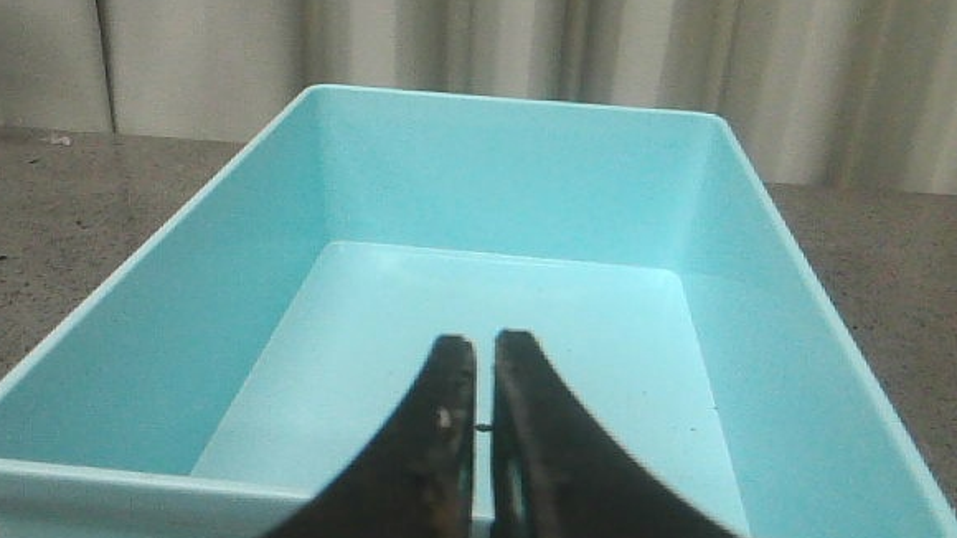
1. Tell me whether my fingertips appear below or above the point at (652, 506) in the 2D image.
above
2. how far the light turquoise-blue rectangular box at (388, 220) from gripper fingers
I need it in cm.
37.6
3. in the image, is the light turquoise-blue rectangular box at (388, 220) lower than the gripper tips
no
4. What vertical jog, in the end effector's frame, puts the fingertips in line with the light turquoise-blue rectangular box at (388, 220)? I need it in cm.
down by 11.1
